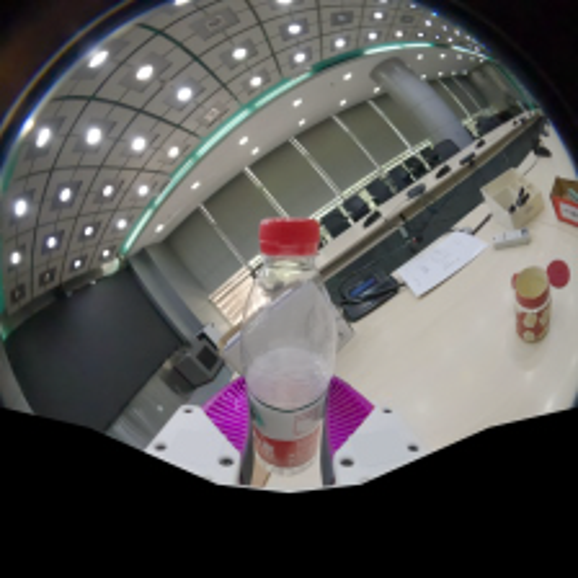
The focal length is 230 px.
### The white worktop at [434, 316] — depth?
Close to 444 millimeters.

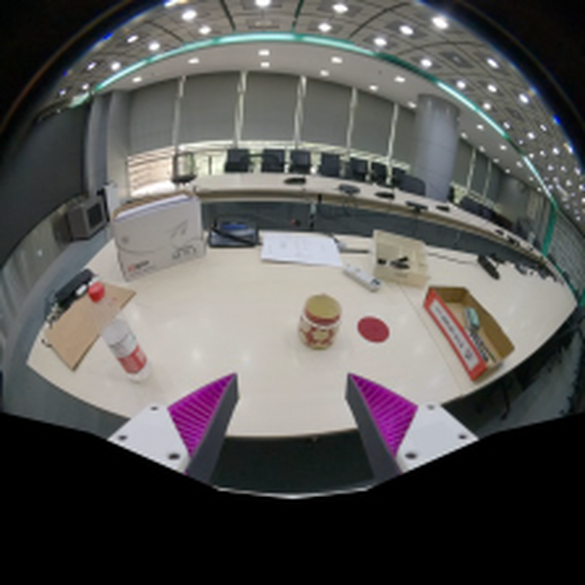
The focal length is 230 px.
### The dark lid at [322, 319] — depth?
Close to 453 millimeters.

